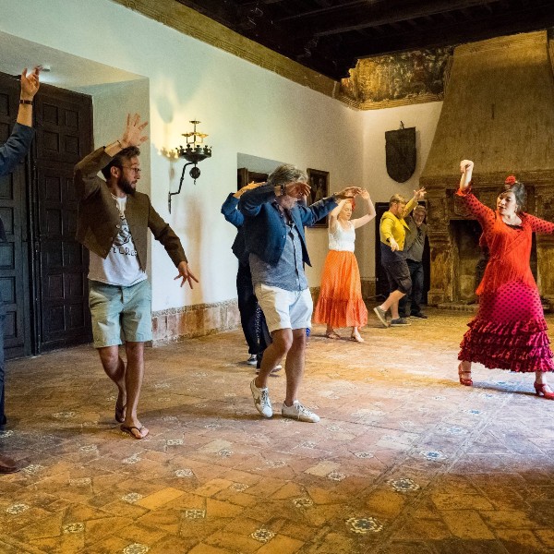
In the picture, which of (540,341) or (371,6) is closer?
(540,341)

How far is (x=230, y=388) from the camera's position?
4785 mm

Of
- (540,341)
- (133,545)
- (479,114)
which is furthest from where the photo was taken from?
(479,114)

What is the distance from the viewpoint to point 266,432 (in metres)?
3.60

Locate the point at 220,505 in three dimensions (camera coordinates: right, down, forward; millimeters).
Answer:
(-248, 999, 2580)

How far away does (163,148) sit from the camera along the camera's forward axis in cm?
689

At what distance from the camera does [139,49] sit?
256 inches

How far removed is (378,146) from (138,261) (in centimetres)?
906

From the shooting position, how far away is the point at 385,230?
783 cm

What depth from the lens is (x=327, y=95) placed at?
10.6m

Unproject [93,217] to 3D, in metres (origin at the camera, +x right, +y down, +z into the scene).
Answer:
(-1.05, -0.34, 3.39)

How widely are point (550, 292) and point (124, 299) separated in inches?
327

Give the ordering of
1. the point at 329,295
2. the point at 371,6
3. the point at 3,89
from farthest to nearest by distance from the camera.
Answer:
the point at 371,6, the point at 329,295, the point at 3,89

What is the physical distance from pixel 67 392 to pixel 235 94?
16.1ft

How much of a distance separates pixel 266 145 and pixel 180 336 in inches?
128

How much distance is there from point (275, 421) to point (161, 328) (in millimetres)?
3349

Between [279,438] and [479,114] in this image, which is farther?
[479,114]

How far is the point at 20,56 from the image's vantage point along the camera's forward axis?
5.75m

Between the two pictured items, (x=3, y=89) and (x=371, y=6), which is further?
(x=371, y=6)

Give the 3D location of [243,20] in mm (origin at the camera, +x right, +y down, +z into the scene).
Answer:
(-450, -3422, 7879)

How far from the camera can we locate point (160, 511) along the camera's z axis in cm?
253

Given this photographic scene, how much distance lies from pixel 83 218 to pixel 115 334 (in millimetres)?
698

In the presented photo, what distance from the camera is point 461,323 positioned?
8445 millimetres
